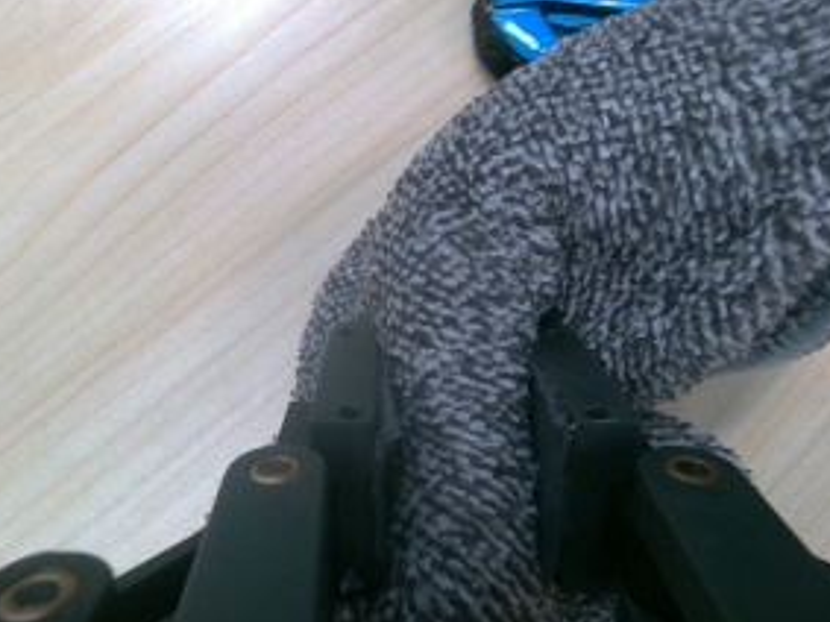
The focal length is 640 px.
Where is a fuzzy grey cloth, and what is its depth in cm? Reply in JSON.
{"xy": [664, 189], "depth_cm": 7.8}
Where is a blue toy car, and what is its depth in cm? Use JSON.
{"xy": [532, 10], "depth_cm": 14.4}
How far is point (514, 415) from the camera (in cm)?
7.8
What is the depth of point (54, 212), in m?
0.159
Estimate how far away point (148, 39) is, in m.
0.173
